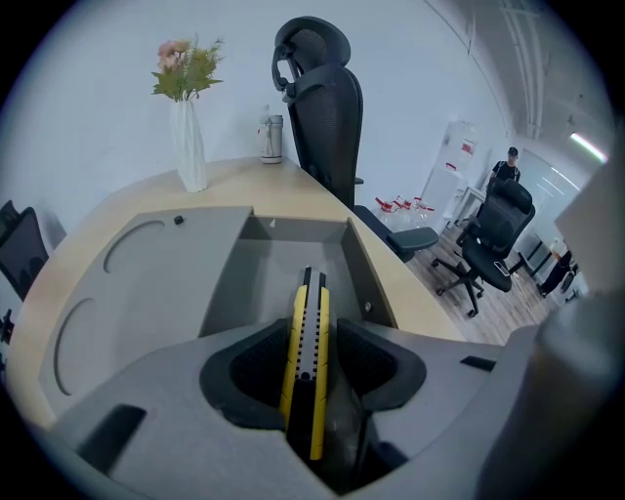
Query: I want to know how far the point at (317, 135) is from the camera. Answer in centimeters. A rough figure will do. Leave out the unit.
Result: 33
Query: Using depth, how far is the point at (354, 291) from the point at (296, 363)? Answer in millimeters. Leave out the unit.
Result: 81
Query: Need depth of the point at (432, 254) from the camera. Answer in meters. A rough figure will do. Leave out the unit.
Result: 1.29
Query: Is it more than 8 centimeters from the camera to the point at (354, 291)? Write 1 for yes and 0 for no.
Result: 1
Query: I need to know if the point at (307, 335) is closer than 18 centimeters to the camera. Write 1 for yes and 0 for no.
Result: 1
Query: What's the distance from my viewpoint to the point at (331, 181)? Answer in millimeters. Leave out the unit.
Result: 322
